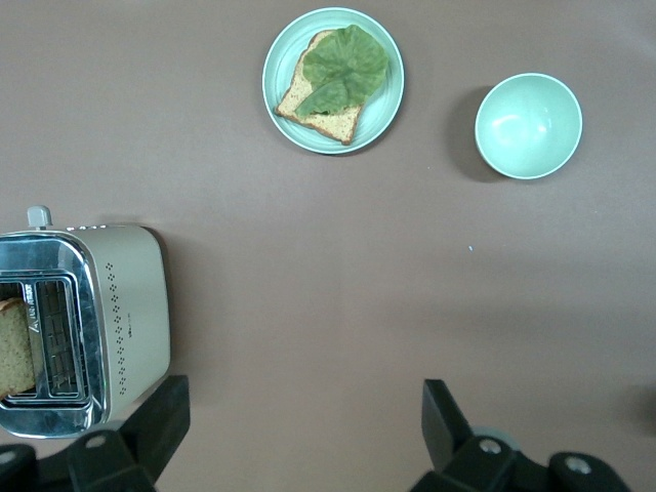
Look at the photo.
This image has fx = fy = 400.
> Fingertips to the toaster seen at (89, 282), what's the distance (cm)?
38.8 centimeters from the fingertips.
